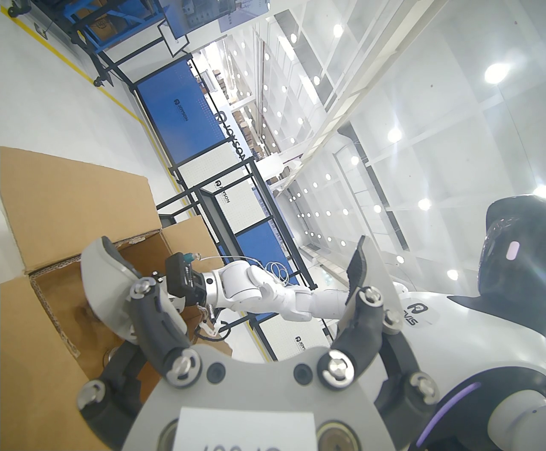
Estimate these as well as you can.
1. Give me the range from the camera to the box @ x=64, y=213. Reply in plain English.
Approximately 0.22 m.
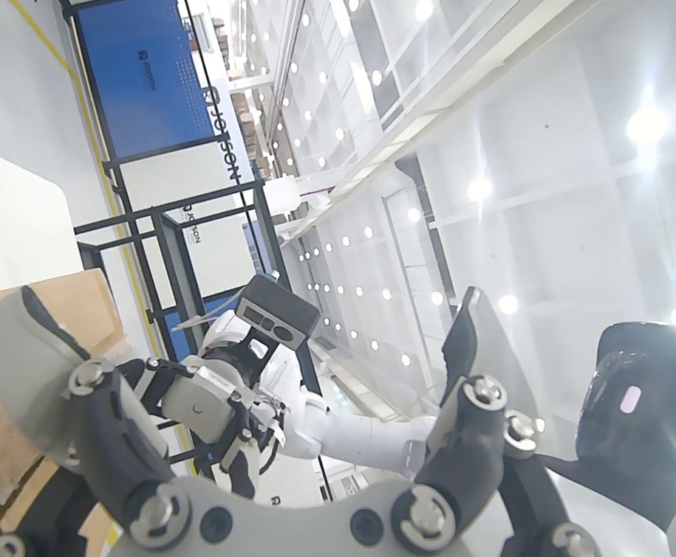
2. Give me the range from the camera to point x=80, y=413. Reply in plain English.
Approximately 0.06 m.
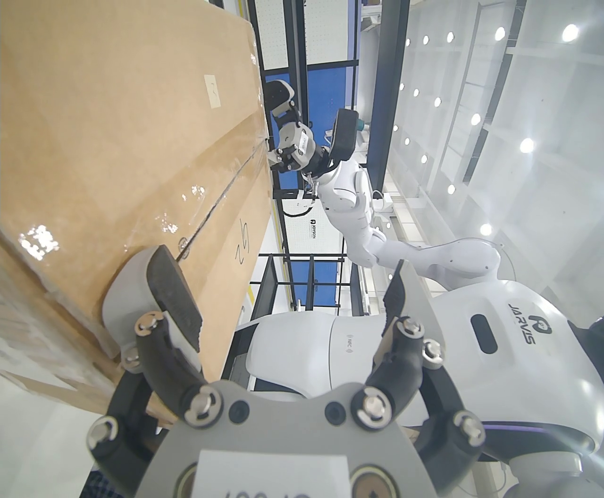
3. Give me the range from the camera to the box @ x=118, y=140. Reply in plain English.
Approximately 0.08 m.
